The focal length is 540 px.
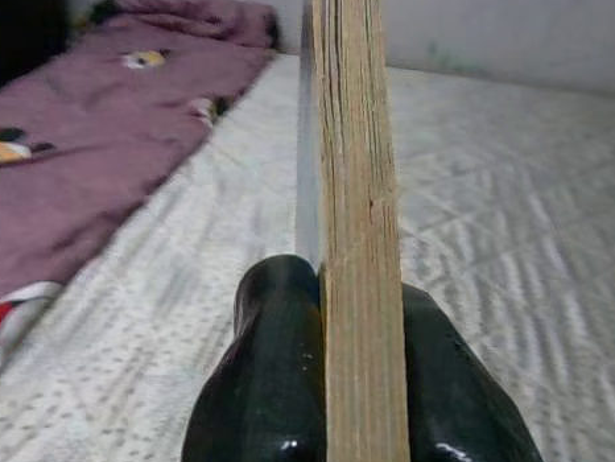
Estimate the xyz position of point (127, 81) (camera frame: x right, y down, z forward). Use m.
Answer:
(-0.369, -0.306, 1.103)

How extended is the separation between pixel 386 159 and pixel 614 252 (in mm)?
818

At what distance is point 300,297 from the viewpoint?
0.253 feet

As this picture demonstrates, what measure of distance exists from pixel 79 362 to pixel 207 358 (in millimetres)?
126

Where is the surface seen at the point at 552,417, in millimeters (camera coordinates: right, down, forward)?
(236, 181, 508)

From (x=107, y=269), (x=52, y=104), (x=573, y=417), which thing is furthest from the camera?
(x=52, y=104)

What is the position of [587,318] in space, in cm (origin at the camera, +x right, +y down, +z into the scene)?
(33.6, 10.6, 63.8)

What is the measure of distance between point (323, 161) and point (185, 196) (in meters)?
0.756

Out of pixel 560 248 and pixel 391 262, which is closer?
pixel 391 262

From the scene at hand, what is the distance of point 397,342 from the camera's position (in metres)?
0.063

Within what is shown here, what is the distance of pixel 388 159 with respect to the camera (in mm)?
71

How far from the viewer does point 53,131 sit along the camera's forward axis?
91.5 centimetres

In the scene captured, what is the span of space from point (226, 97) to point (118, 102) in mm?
207

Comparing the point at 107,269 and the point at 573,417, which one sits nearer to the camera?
the point at 573,417

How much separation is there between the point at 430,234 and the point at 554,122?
1.978ft

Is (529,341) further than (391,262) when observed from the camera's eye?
Yes

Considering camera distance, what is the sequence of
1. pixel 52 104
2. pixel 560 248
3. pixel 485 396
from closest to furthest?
pixel 485 396 < pixel 560 248 < pixel 52 104

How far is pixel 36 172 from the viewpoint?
31.57 inches

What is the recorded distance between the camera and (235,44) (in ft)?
4.348

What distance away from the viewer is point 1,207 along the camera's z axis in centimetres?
71.0

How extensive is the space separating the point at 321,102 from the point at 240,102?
108.6cm

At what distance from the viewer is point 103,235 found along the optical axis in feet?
2.254

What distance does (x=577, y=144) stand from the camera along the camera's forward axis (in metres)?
1.082
